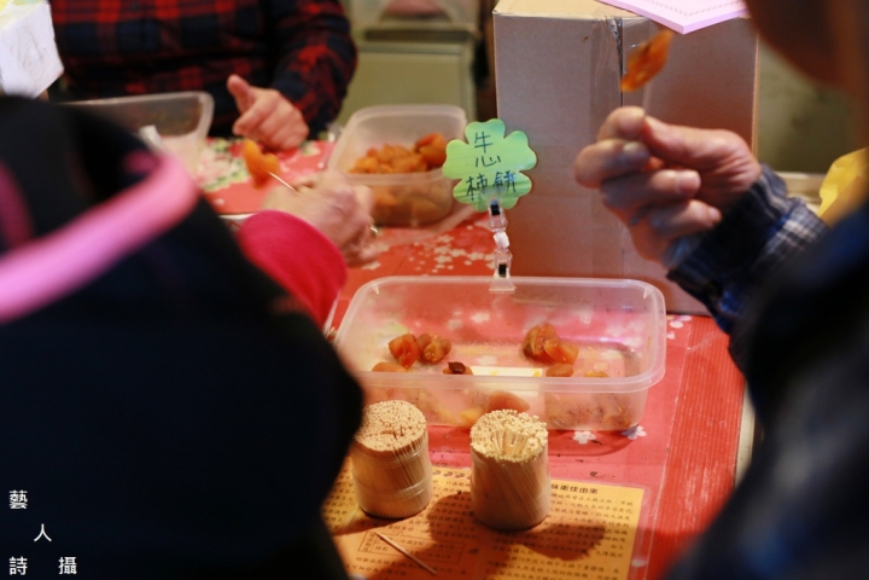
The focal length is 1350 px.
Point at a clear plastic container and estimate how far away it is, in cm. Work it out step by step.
Location: (499, 342)
Endpoints: (337, 337), (665, 354)
Apparent size = √((665 - 337)² + (354 - 337)²) = 328 px
Physical size ≈ 28.1 cm
Distance from the camera = focal length · physical size / apparent size = 1350 · 28.1 / 328 = 115.7 cm
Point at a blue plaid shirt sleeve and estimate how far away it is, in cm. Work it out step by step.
Location: (747, 248)
Endpoints: (699, 299), (793, 199)
Apparent size = √((793 - 699)² + (299 - 199)²) = 137 px
Physical size ≈ 9.3 cm
Distance from the camera = focal length · physical size / apparent size = 1350 · 9.3 / 137 = 91.6 cm
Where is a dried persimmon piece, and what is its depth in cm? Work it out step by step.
Location: (647, 61)
Endpoints: (624, 90), (671, 30)
Apparent size = √((671 - 624)² + (90 - 30)²) = 76 px
Physical size ≈ 5.3 cm
Distance from the camera = focal length · physical size / apparent size = 1350 · 5.3 / 76 = 94.1 cm
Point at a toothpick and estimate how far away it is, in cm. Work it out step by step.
Location: (406, 554)
Endpoints: (374, 532), (436, 574)
Apparent size = √((436 - 374)² + (574 - 532)²) = 75 px
Physical size ≈ 5.2 cm
Distance from the camera = focal length · physical size / apparent size = 1350 · 5.2 / 75 = 93.6 cm
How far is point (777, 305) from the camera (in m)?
0.579
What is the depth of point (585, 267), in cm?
120.1
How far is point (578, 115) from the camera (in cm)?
111.8
